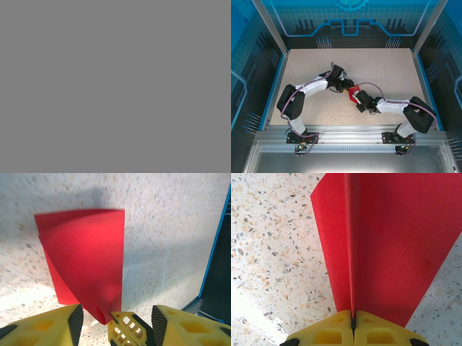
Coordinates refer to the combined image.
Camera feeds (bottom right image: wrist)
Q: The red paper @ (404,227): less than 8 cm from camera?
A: Nope.
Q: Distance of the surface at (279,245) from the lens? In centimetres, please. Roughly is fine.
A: About 11 cm from the camera.
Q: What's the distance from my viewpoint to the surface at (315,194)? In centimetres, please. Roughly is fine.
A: Depth: 11 cm.
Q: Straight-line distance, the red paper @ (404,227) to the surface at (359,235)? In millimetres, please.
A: roughly 29 mm
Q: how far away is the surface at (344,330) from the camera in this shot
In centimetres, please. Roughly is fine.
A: 7 cm.
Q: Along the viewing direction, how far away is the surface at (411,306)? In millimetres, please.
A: Roughly 109 mm from the viewpoint.
